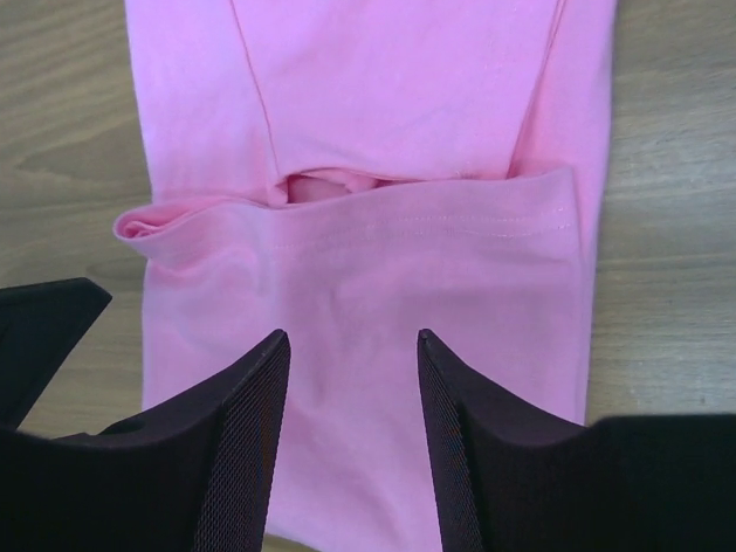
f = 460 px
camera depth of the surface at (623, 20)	17.0 cm
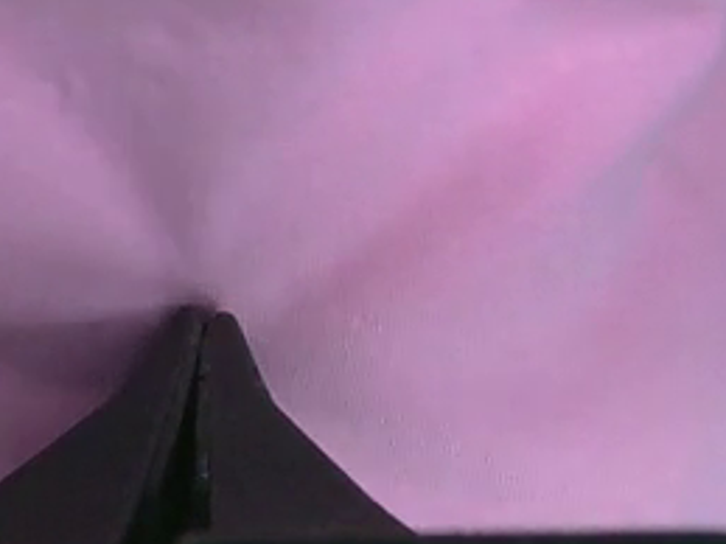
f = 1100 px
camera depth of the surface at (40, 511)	8.0 cm
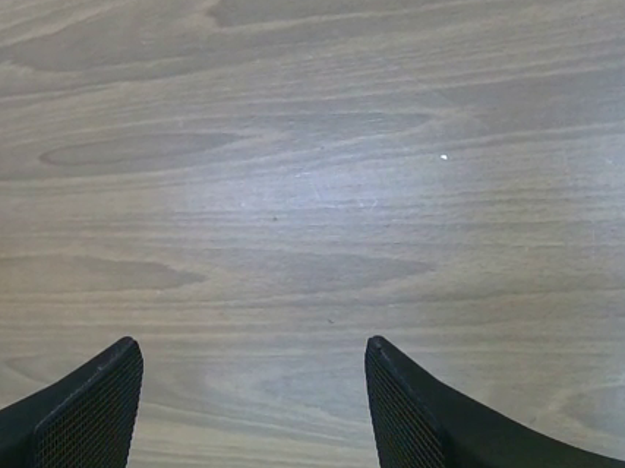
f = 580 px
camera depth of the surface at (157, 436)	36.0 cm
